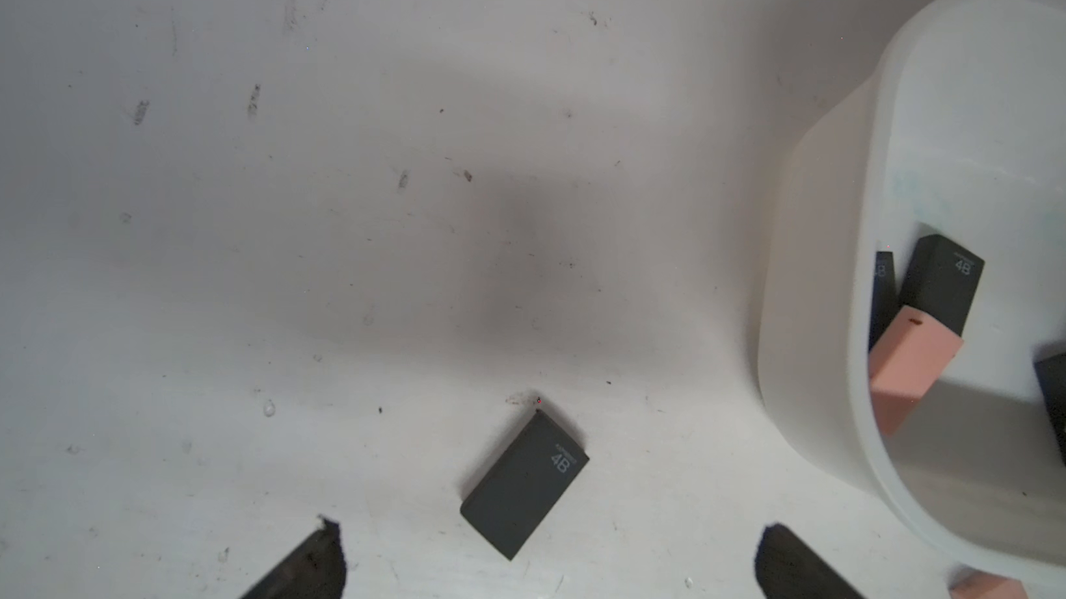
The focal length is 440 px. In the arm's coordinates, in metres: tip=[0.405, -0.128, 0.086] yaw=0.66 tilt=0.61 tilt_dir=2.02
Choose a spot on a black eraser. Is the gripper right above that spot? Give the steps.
Black eraser: pixel (524, 486)
Spot straight below the gripper: (518, 471)
Offset right in the image ≈ 0.003 m
Offset up in the image ≈ -0.005 m
Image right, in the arm's axes = (cos(yaw), sin(yaw)) = (cos(0.66), sin(0.66)) = (0.790, 0.613)
Image up, in the arm's axes = (-sin(yaw), cos(yaw)) = (-0.613, 0.790)
Move = offset right * image right + offset up * image up = 0.003 * (0.790, 0.613) + (-0.005) * (-0.613, 0.790) = (0.005, -0.002) m
Goal = tip + move = (0.405, -0.128) + (0.005, -0.002) = (0.410, -0.130) m
Length of the move = sqrt(0.005^2 + (-0.002)^2) = 0.005 m
Lined up (within 0.02 m)? 0.005 < 0.02, so yes
